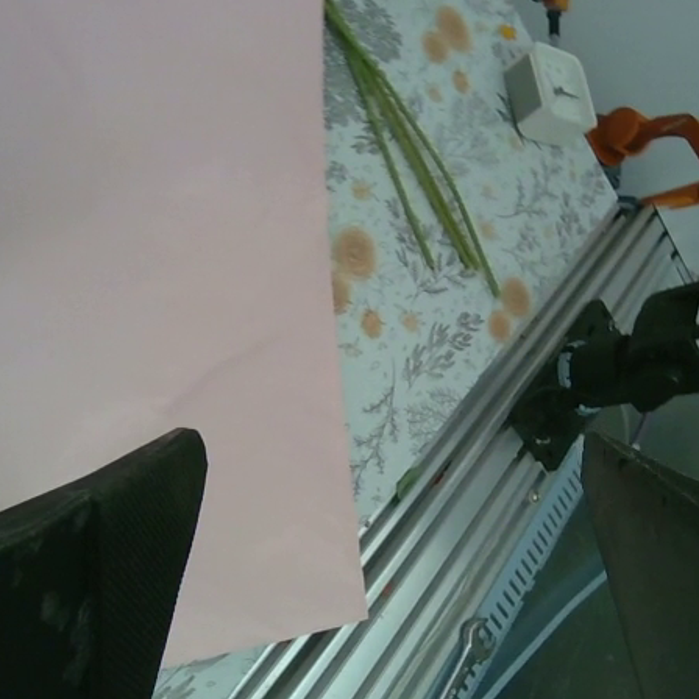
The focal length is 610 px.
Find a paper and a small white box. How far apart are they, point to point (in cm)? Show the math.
Paper: pixel (113, 241), depth ≈ 35.2 cm
Small white box: pixel (545, 83), depth ≈ 59.5 cm
Gap in the image plane ≈ 37.5 cm
Depth gap = 59.5 − 35.2 = 24.3 cm
Straight-line distance = √(gap in the image plane² + depth gap²) = √(37.5² + 24.3²) = 44.7 cm
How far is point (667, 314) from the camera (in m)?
0.496
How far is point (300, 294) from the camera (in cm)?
42.4
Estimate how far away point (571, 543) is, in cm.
55.8
